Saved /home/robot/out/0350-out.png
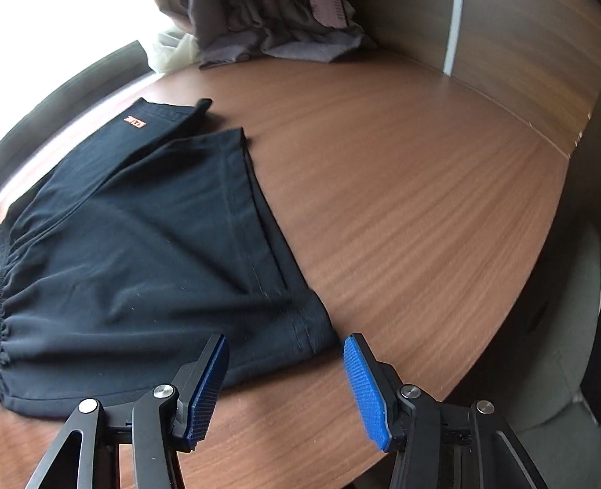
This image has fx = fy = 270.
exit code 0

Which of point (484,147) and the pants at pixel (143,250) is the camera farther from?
point (484,147)

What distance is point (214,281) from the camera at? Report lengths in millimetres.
157

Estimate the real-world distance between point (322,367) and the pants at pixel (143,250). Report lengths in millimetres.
147

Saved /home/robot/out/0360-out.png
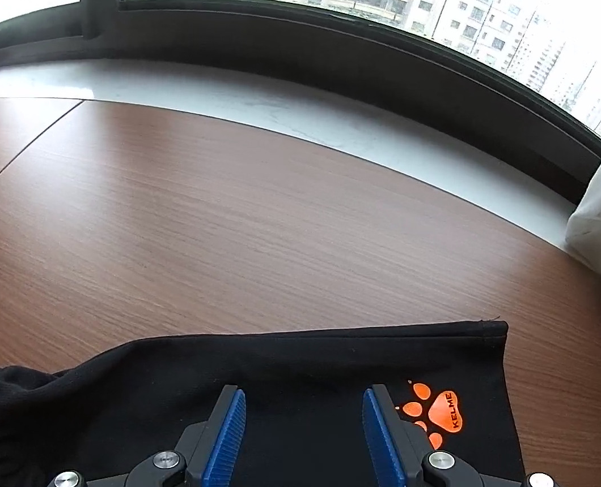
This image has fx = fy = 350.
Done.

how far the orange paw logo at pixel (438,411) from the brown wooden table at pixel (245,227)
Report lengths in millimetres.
170

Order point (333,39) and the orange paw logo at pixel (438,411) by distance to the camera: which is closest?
orange paw logo at pixel (438,411)

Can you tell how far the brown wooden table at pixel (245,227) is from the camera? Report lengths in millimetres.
236

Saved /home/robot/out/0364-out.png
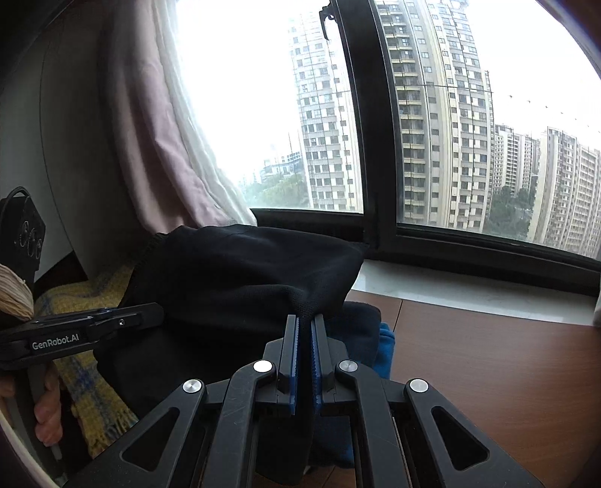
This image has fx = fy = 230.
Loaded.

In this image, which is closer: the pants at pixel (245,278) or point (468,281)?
pants at pixel (245,278)

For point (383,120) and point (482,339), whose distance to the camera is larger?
point (383,120)

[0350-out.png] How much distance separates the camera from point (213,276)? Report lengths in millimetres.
158

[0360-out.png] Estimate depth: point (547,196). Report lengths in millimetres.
351

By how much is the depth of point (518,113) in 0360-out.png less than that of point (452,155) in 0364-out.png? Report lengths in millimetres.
74

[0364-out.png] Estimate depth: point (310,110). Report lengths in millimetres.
446

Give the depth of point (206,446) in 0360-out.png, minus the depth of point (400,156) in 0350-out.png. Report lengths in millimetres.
-147

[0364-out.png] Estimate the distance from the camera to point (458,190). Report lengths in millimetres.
429

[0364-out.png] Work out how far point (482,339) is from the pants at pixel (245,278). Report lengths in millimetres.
402

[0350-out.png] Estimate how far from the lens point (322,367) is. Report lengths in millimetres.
131

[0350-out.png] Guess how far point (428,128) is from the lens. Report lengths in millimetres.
257

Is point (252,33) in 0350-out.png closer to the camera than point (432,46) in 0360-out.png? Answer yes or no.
no

